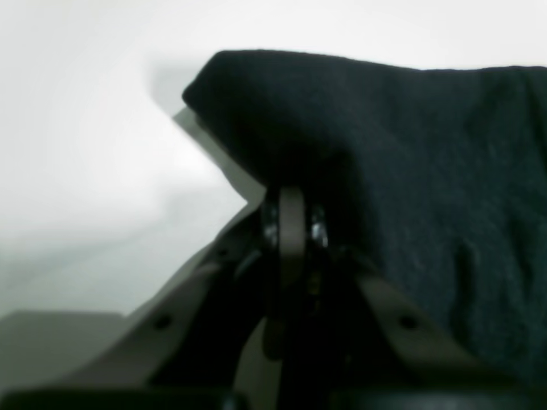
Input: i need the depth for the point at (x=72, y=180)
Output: The depth is 10.6 centimetres.
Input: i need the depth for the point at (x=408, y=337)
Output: The depth is 5.8 centimetres.
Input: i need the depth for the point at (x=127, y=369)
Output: The depth is 5.2 centimetres.
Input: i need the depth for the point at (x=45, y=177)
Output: The depth is 10.4 centimetres.
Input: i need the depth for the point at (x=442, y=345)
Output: The depth is 5.6 centimetres.
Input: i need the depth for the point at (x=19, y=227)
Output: The depth is 10.1 centimetres.
